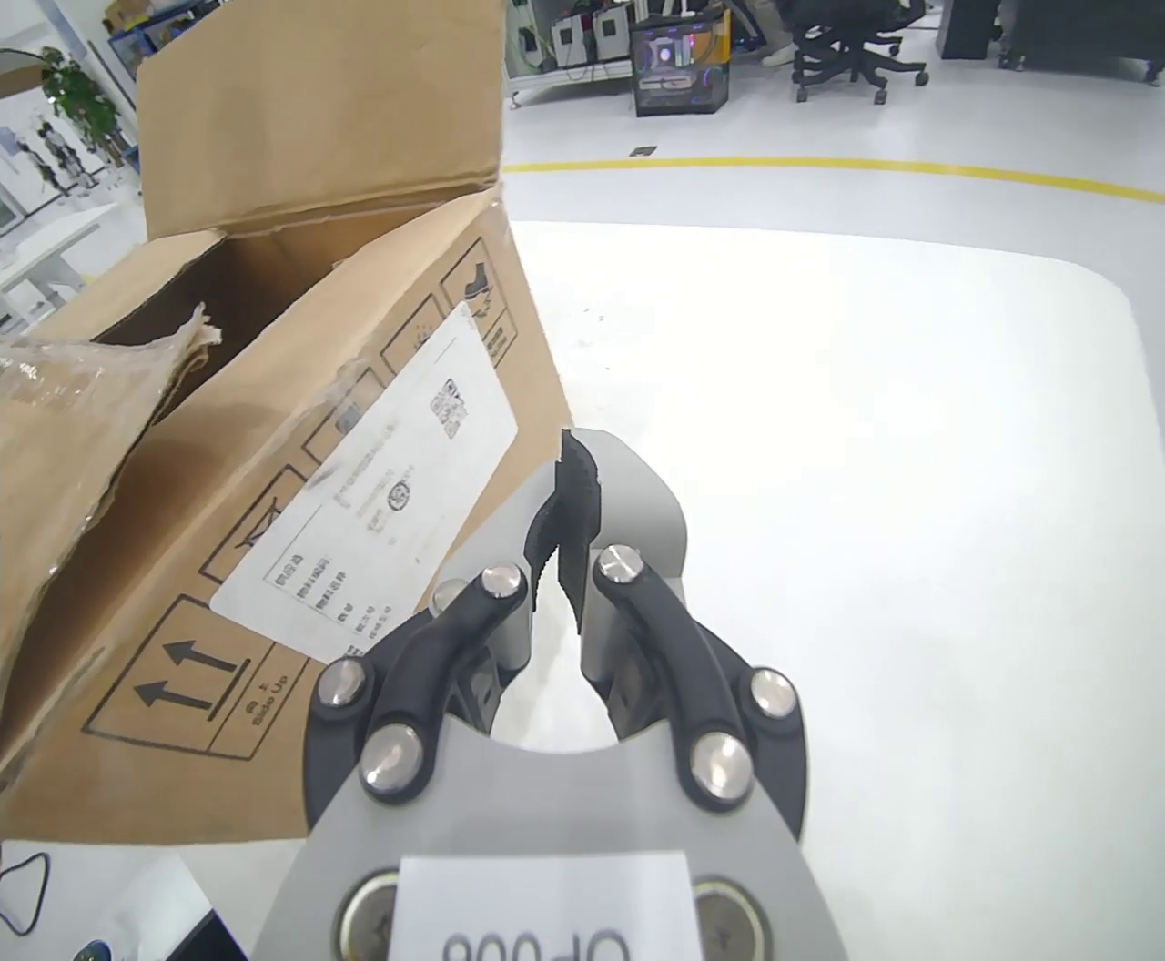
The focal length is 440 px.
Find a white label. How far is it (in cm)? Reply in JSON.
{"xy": [383, 482], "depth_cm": 14.9}
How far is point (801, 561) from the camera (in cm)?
21.7
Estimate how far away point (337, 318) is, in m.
0.148
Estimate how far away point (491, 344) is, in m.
0.193
